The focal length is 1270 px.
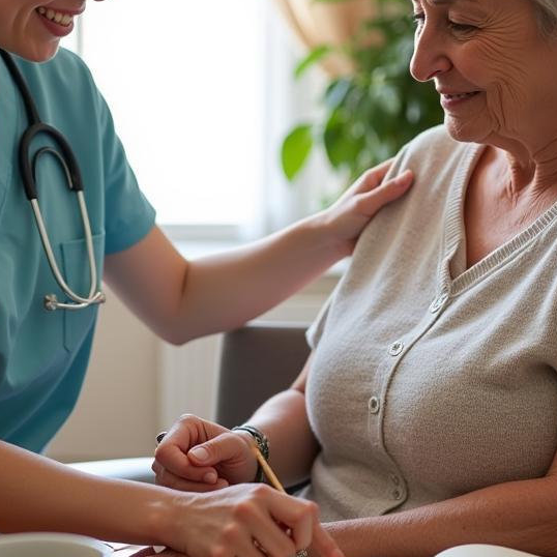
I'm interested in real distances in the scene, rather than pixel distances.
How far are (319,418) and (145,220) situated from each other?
457 mm

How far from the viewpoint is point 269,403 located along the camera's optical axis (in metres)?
1.73

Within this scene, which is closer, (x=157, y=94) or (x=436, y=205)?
(x=436, y=205)

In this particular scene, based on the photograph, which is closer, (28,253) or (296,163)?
(28,253)

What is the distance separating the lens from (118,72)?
438 cm

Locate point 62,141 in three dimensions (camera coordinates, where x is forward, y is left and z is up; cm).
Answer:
(168, 29, 18)

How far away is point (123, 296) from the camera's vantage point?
77.6 inches

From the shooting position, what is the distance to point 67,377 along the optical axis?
177 centimetres

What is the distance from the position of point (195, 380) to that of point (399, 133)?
102 centimetres

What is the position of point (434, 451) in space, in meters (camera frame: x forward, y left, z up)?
(1.45, -0.18, -0.20)

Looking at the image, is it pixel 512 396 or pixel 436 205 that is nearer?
pixel 512 396

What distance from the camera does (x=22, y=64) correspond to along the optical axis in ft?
5.64

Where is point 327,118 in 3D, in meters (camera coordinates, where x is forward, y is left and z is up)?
(3.88, -0.15, 0.49)

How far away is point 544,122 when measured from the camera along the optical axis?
5.01 feet

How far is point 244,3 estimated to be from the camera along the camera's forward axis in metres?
4.35

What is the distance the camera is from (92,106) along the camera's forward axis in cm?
180

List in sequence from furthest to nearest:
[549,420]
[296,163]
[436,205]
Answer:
[296,163], [436,205], [549,420]

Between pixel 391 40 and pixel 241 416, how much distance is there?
219 centimetres

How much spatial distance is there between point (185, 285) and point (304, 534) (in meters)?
0.85

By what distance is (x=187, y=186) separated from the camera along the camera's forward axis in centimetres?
444

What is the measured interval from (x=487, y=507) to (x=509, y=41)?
1.82ft

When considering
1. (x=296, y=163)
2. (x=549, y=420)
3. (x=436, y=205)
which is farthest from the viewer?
(x=296, y=163)

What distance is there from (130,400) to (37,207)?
2.59m
